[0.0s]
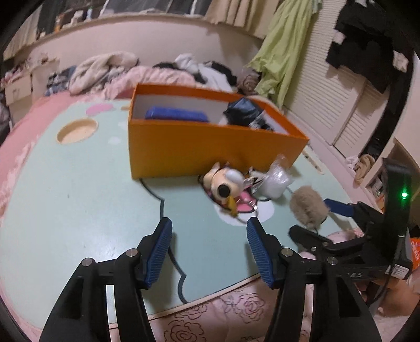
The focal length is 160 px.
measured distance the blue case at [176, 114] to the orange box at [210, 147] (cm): 4.5
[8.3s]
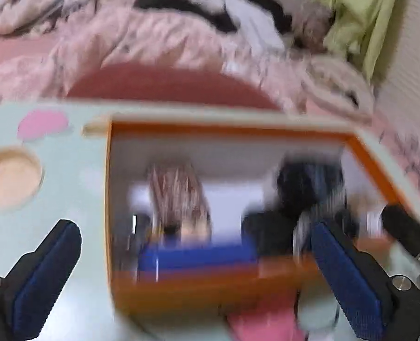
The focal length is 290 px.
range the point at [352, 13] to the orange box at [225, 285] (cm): 105.0
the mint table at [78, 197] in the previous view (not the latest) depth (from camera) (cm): 12.3
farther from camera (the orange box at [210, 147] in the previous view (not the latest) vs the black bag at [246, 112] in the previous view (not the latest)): black bag
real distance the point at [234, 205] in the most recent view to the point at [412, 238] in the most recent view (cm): 16.2
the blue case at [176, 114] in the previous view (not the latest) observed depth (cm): 13.7
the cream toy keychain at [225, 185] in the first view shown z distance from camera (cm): 15.5
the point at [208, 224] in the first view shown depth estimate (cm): 14.7
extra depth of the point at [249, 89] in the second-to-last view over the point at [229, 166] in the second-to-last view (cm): 91.6
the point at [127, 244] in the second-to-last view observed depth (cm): 11.2
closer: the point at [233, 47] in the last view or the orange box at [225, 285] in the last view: orange box at [225, 285] in the last view
